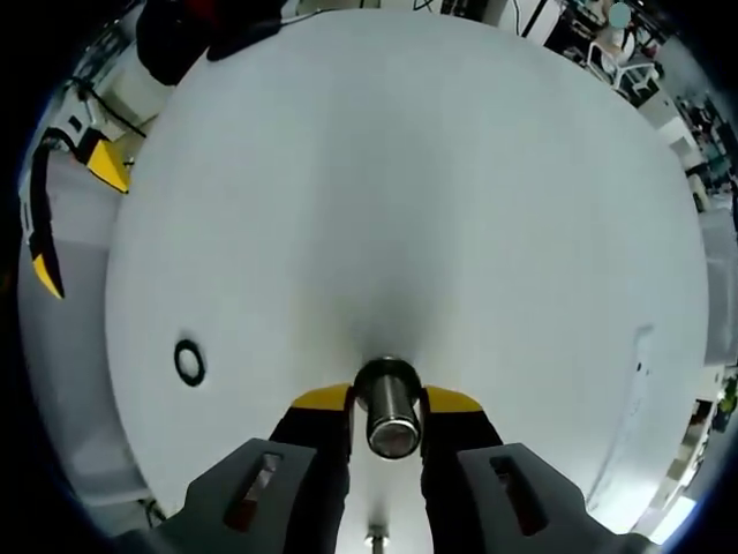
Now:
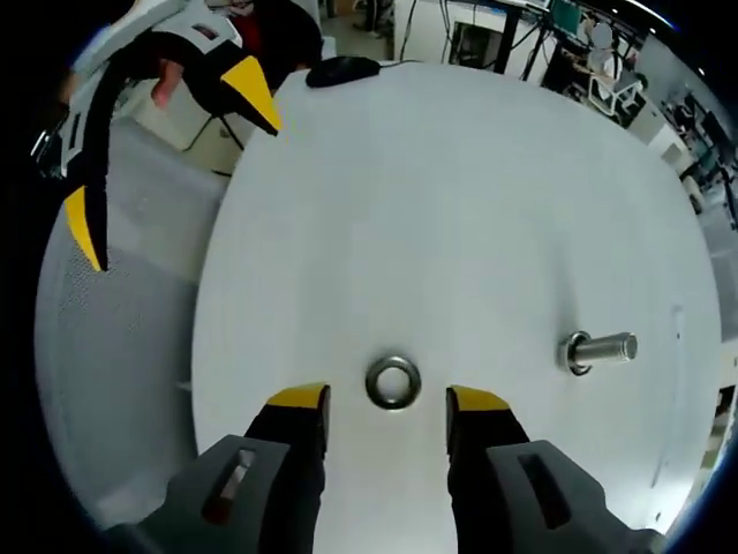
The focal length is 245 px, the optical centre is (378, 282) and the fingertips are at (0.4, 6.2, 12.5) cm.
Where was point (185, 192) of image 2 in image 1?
[94, 192]
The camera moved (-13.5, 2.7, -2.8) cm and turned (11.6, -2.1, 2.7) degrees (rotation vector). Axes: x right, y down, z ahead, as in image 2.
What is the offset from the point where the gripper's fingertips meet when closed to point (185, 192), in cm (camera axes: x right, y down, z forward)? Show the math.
Same point in image 1: (94, 192)
Lens distortion: too large to triangulate
Depth by eye ≈ 17.3 cm
Right of the camera ≈ -19.0 cm
Down from the camera ≈ -8.8 cm
From the fingertips = (right, down, depth) - fingertips = (-19.0, -8.8, 17.3) - (0.4, 6.2, 12.5) = (-19.4, -15.0, 4.8) cm
Is that point where the fingertips would close? no
